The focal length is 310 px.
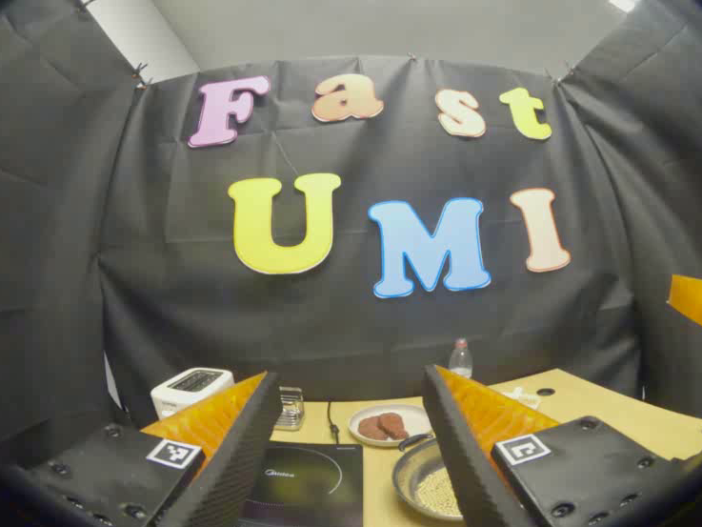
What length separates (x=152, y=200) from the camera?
90.8cm

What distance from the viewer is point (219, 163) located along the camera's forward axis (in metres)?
0.959

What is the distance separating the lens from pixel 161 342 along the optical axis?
0.848m

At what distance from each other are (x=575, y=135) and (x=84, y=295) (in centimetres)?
205.0

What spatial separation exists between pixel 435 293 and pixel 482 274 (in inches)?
6.90

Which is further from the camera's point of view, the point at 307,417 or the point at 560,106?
the point at 560,106

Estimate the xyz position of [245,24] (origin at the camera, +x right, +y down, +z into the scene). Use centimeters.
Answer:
(-91.8, -234.2, 173.3)

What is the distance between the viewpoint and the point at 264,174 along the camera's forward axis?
3.154ft

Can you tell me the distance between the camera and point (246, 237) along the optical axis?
0.914 m

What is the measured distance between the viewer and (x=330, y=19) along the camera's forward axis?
5.731 feet

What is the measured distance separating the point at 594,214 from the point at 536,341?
0.612 metres

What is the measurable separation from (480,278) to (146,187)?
1.240 m

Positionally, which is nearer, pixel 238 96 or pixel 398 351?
pixel 398 351

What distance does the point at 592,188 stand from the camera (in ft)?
2.985

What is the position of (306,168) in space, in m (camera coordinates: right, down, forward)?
(-0.151, -0.363, 0.972)

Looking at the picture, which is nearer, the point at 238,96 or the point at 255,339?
the point at 255,339

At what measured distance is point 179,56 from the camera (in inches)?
67.62

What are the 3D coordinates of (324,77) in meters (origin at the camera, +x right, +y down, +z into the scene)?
(-0.110, -0.895, 1.070)

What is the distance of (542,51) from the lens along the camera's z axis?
1.643m

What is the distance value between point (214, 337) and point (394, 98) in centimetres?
119.0

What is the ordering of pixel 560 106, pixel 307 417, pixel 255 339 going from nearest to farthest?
pixel 307 417 → pixel 255 339 → pixel 560 106

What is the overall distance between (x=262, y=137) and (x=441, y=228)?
73.2 cm

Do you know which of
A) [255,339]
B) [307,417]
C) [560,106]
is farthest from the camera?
[560,106]
